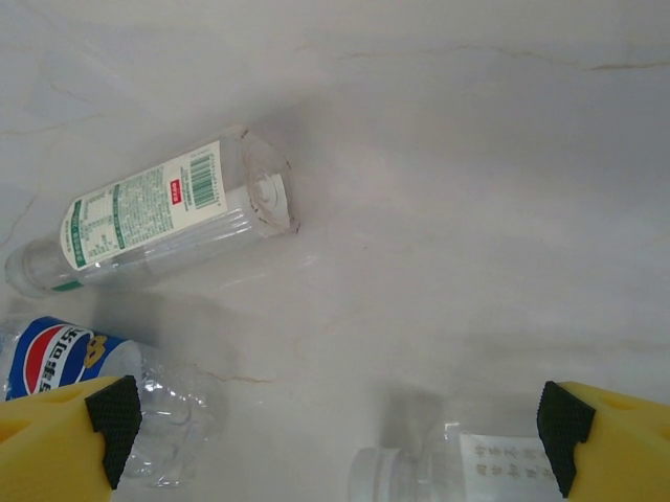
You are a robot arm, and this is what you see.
**The surface at column 496, row 84 nearer to the lens than the surface at column 383, row 470?
A. Yes
B. No**
B. No

**What's the depth of the surface at column 630, row 463 in this frame?
A. 4.5 inches
B. 2.6 inches**
B. 2.6 inches

**Is the surface at column 289, row 406 less than 5 inches from the camera?
A. Yes
B. No**
B. No

**Which of the surface at column 496, row 291 and the surface at column 618, row 426 is at the front, depth-wise?
A. the surface at column 618, row 426
B. the surface at column 496, row 291**
A. the surface at column 618, row 426

**Let me know the depth of the surface at column 285, row 450.
A. 14.2 inches
B. 22.2 inches
C. 9.1 inches**
C. 9.1 inches

**Estimate the distance that separates the surface at column 630, row 463 and the surface at column 289, row 406.
A. 1.6 inches
B. 3.4 inches
C. 16.5 inches
D. 7.5 inches**
D. 7.5 inches

